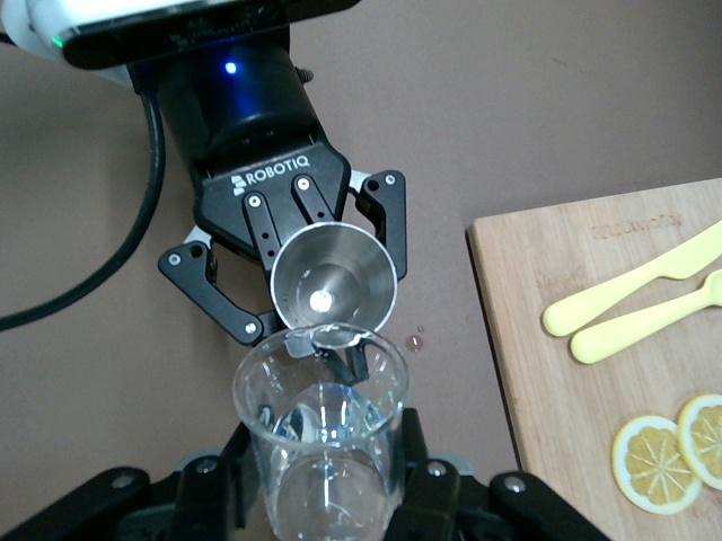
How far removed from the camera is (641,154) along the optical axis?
0.342 m

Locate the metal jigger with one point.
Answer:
(335, 283)

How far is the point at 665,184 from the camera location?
338 mm

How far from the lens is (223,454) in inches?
4.89

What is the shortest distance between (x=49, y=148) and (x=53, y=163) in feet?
0.045

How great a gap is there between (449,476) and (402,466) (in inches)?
0.75

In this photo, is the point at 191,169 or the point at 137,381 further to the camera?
the point at 137,381

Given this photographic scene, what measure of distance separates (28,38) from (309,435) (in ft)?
0.626

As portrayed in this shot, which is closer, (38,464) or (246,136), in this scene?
(246,136)

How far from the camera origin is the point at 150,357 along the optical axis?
0.300 m

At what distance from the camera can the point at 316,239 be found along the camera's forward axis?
0.550ft

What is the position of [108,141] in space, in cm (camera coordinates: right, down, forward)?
(-19.5, -10.0, 33.1)

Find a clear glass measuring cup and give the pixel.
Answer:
(322, 424)

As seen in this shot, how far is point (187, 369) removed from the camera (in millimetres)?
300

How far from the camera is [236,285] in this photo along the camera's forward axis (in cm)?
31.2

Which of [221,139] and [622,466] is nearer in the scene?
[221,139]

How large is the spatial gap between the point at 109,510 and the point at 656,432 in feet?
1.020

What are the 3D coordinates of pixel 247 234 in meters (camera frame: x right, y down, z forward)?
(-0.047, -0.015, 0.179)

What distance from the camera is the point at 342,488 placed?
0.130 meters
